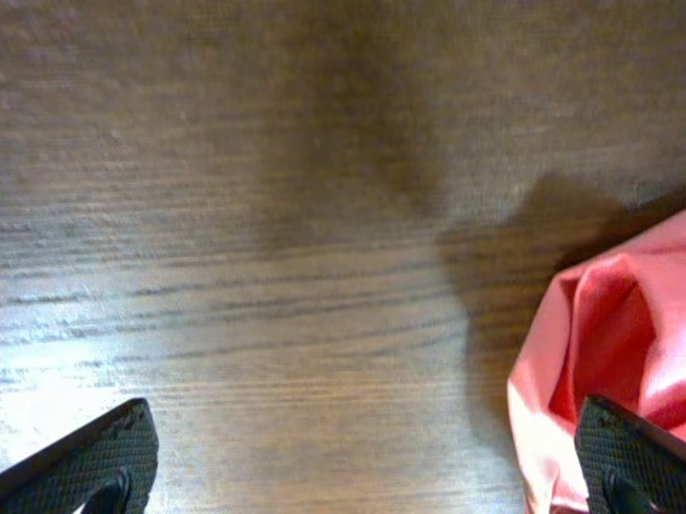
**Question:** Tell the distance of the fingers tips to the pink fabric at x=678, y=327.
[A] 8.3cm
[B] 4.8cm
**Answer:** [A] 8.3cm

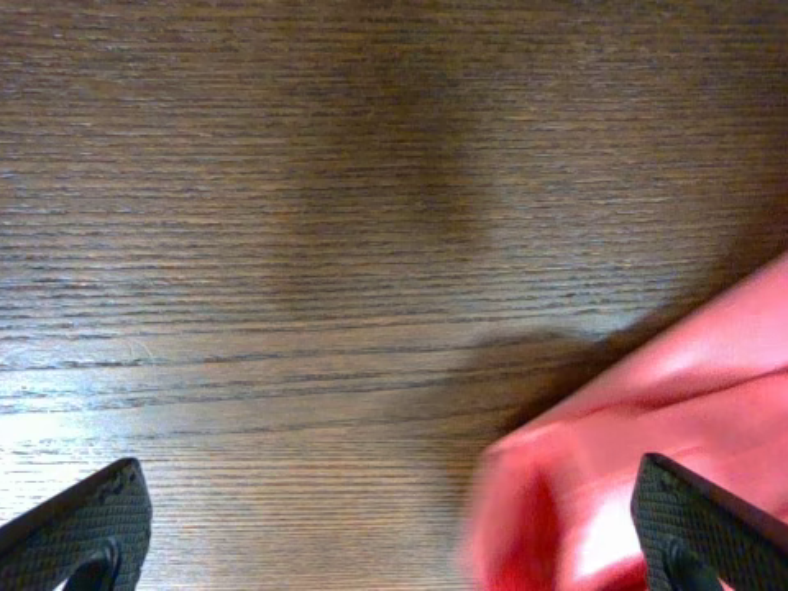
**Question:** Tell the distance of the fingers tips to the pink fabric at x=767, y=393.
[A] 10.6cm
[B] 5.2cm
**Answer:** [A] 10.6cm

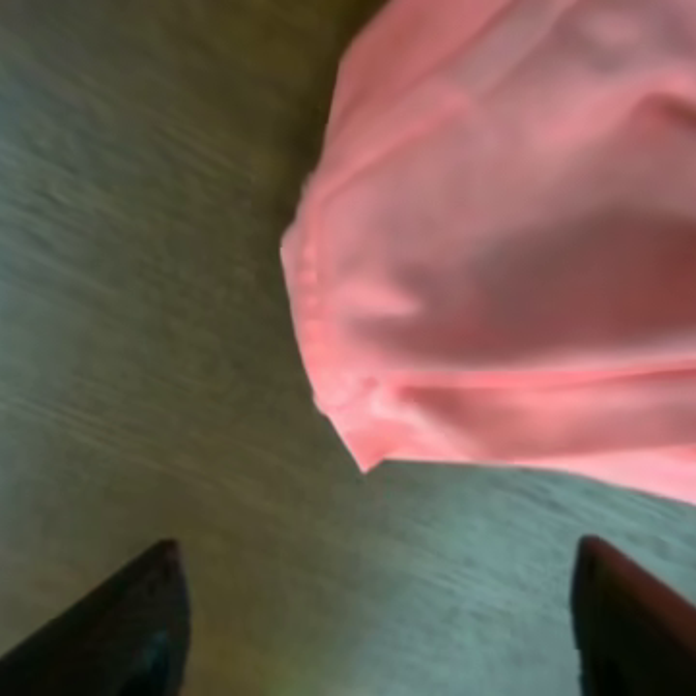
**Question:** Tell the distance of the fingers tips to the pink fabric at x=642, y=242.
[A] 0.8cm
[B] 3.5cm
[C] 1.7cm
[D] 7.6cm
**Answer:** [D] 7.6cm

